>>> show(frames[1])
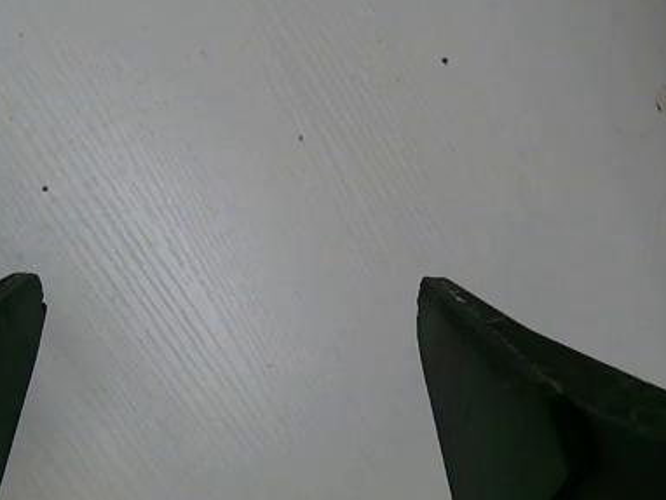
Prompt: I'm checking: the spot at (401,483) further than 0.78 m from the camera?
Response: no

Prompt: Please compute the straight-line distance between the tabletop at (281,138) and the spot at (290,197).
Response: About 0.028 m apart.

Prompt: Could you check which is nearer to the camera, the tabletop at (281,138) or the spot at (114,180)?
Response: The spot at (114,180), it seems.

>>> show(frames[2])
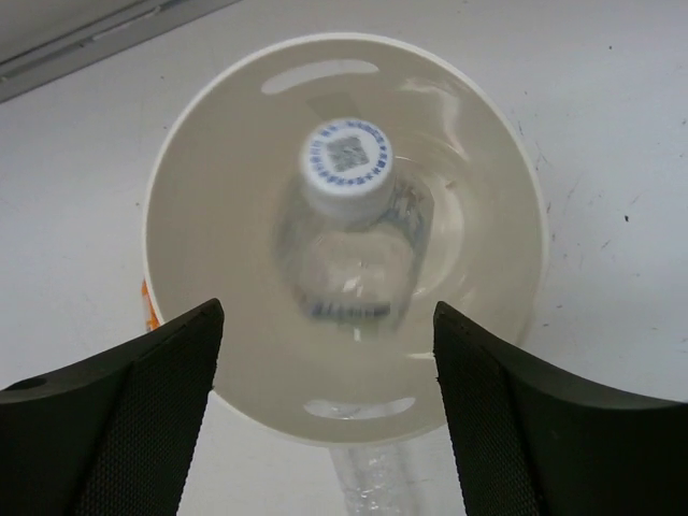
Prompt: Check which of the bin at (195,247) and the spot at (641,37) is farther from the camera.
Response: Farther: the spot at (641,37)

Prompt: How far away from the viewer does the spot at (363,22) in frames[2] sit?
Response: The camera is 0.412 m from the spot at (363,22) in frames[2].

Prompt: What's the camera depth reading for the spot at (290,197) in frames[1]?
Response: I'd estimate 0.315 m.

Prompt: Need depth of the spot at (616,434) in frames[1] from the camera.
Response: About 0.073 m.

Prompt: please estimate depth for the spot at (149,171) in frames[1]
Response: It's about 0.279 m away.

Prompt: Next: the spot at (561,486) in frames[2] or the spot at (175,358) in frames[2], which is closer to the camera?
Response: The spot at (561,486) in frames[2], I think.

